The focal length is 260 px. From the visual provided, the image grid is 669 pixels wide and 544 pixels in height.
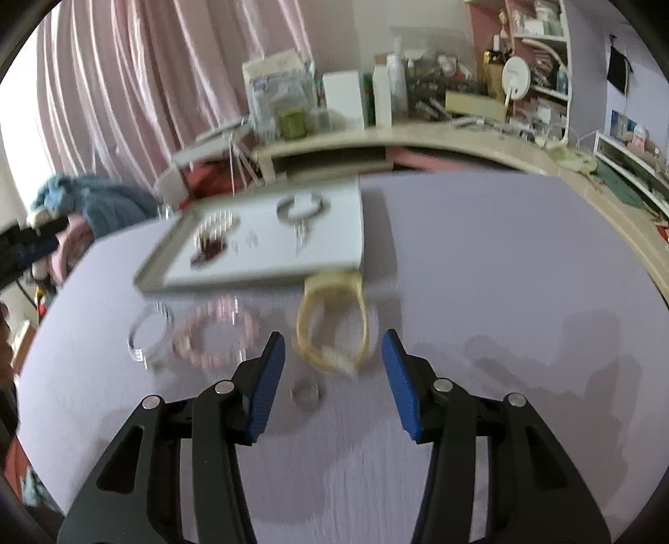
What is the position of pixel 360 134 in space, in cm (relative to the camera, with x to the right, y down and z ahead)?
(7.6, -39.2, 65.8)

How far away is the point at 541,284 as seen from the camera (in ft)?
0.65

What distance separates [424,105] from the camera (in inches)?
27.49

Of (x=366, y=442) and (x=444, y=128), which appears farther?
(x=444, y=128)

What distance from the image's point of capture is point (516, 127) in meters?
0.57

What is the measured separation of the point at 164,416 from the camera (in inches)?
2.39

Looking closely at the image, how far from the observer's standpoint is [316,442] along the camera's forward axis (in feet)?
0.48

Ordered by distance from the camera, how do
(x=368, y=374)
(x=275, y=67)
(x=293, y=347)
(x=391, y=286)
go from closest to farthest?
(x=368, y=374) → (x=293, y=347) → (x=391, y=286) → (x=275, y=67)

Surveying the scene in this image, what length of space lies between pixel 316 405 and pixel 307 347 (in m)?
0.04

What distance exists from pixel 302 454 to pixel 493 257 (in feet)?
0.83

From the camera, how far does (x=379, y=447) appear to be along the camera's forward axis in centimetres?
13.7

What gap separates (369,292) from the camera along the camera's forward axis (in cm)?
23.2

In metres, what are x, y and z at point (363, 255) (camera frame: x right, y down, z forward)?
(0.028, -0.016, 0.243)

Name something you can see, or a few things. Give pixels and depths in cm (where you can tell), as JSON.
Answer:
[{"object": "tray", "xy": [330, 247], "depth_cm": 28.6}, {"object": "yellow bangle", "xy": [331, 321]}, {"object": "table", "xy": [480, 259], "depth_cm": 23.7}]

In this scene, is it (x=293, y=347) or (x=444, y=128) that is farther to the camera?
(x=444, y=128)

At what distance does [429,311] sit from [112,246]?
2.147 feet

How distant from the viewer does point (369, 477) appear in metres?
0.12

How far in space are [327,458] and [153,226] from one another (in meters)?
0.54
